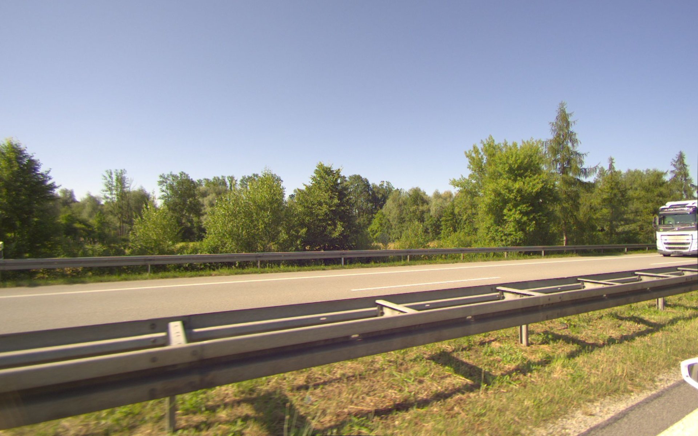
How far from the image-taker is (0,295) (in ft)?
27.5

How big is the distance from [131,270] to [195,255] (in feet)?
10.3

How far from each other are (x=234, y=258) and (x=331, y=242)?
607cm

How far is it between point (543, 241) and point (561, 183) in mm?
5464

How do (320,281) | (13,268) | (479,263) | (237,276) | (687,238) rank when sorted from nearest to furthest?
1. (320,281)
2. (237,276)
3. (13,268)
4. (479,263)
5. (687,238)

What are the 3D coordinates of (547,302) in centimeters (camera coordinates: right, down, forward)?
(233, 94, 426)

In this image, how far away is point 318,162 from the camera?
19.8m

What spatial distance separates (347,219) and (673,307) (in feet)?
46.4

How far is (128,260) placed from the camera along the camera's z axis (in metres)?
12.6

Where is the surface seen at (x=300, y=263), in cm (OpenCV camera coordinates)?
(-226, 181, 1573)

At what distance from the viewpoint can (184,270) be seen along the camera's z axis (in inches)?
522

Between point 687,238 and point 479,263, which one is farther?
point 687,238

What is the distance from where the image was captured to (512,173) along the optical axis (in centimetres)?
2632

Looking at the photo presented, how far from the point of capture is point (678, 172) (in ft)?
152

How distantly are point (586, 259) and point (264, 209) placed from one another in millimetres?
17056

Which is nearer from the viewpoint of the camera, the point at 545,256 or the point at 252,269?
the point at 252,269

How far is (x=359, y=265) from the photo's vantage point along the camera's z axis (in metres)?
16.3

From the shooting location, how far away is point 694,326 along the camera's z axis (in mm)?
5286

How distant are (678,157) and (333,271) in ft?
182

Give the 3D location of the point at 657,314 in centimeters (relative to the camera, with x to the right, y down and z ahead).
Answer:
(493, 146, 578)

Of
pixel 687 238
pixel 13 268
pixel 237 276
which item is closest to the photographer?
pixel 237 276

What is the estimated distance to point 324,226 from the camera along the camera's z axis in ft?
66.2

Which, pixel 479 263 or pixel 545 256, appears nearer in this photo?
pixel 479 263
